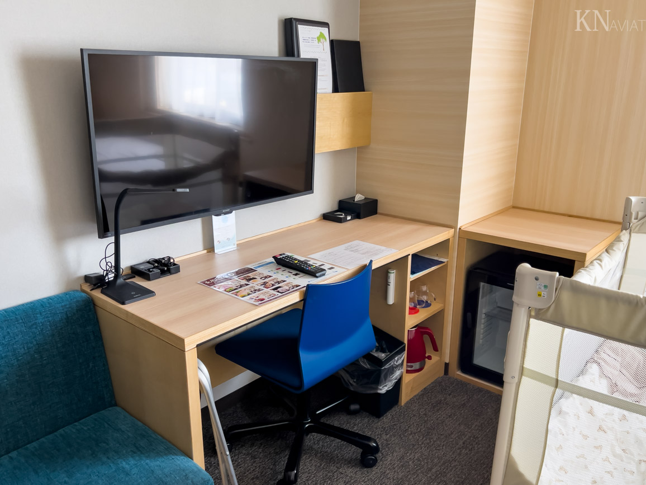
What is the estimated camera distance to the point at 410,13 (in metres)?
2.50

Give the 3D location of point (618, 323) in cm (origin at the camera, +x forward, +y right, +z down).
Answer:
(125, 68, 19)

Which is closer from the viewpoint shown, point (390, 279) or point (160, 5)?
point (160, 5)

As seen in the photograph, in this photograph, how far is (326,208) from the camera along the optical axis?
9.10 feet

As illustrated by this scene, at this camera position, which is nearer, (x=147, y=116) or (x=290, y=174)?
(x=147, y=116)

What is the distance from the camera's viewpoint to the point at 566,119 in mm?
2720

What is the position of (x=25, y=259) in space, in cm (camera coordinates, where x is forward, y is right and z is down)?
(170, -95, 5)

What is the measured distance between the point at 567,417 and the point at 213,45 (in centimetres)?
176

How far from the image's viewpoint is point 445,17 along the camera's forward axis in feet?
7.84

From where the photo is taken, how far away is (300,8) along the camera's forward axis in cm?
240

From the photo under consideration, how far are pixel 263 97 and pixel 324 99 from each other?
416mm

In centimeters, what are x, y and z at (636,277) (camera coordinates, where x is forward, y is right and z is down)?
(216, 124, 14)

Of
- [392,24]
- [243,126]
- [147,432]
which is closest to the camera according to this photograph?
[147,432]

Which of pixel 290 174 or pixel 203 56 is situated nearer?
pixel 203 56

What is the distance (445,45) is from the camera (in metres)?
2.41

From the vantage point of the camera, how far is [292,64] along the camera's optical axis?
2.21 m

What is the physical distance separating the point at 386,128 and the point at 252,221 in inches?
33.5

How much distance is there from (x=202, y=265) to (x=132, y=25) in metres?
0.89

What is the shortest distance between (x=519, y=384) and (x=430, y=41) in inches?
65.1

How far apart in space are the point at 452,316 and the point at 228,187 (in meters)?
1.30

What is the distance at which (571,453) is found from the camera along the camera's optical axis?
1.40m

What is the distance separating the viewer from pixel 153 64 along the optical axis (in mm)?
1747

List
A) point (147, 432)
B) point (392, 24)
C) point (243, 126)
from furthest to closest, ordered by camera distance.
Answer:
point (392, 24), point (243, 126), point (147, 432)
